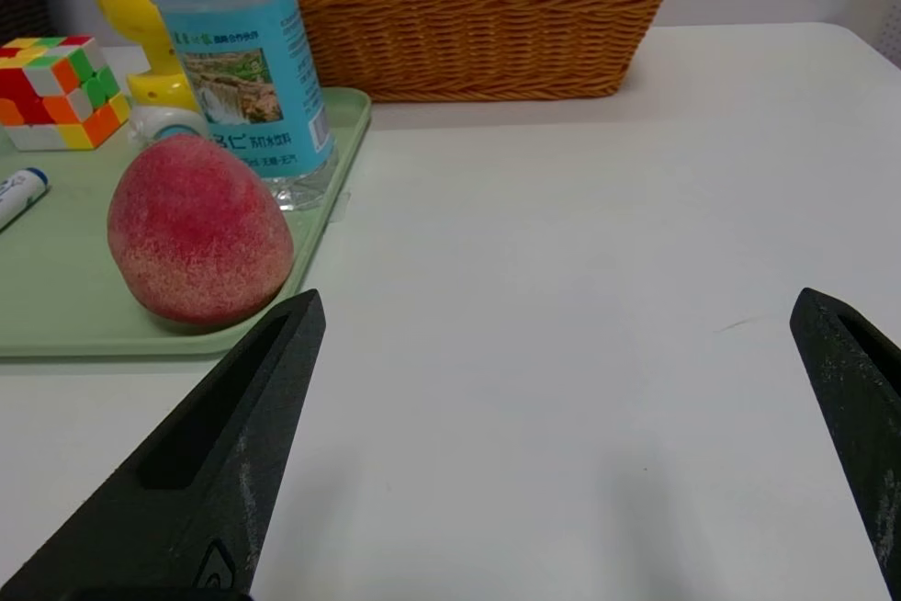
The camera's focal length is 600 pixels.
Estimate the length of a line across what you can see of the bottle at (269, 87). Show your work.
Real size ≈ 5.8 cm
Opposite edges: (203, 115), (314, 69)
Apparent size = √((314 - 203)² + (115 - 69)²) = 120 px
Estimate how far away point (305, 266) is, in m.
0.278
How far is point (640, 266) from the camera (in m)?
0.272
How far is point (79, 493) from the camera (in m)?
0.190
